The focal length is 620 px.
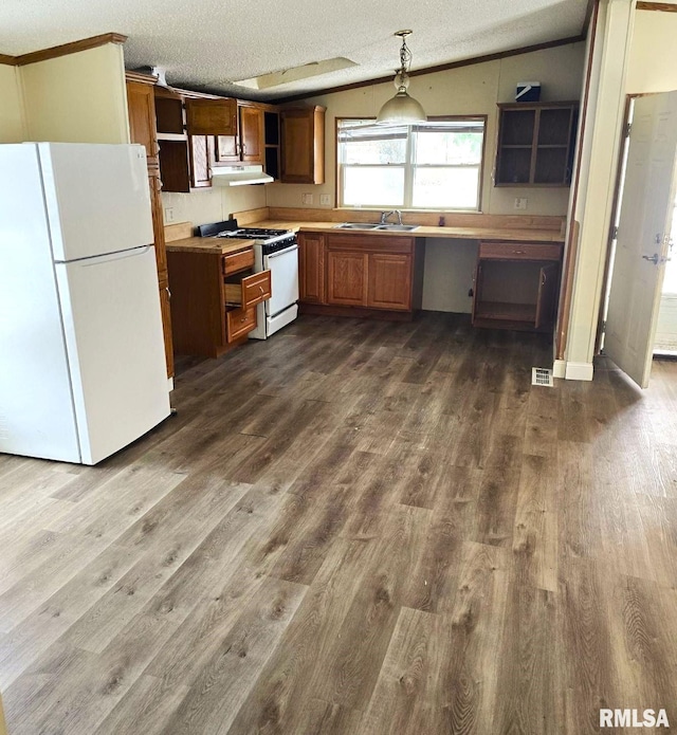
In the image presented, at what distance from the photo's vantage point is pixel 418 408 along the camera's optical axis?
12.7ft

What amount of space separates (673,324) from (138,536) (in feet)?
14.4

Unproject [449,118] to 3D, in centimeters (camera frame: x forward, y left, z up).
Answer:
(577, -103, 232)

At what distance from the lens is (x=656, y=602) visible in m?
2.16

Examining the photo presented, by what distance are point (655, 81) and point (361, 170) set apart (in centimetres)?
291

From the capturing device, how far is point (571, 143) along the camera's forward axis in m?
5.23

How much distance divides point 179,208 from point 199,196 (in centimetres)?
34

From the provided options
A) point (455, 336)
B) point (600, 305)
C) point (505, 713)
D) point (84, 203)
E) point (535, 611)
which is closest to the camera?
point (505, 713)

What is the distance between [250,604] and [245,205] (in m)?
4.71

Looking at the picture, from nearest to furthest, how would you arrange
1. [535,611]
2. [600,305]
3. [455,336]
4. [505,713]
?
[505,713]
[535,611]
[600,305]
[455,336]

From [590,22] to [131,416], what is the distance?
381 centimetres

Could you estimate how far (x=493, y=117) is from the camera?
18.4 feet

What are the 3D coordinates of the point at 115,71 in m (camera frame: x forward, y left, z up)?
(3.23, 1.16, 1.55)

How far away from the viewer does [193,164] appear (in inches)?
182

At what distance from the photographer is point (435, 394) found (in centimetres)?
410

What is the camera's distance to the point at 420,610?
2.11 m

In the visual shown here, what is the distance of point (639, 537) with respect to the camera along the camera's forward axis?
254 cm

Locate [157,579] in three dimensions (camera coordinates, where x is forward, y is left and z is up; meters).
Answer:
(2.27, 0.67, -0.78)

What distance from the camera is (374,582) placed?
89.0 inches

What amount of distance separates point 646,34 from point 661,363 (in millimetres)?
2319

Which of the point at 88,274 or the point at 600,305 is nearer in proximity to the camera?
the point at 88,274

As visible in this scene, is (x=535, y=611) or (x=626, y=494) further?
(x=626, y=494)

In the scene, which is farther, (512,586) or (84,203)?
(84,203)
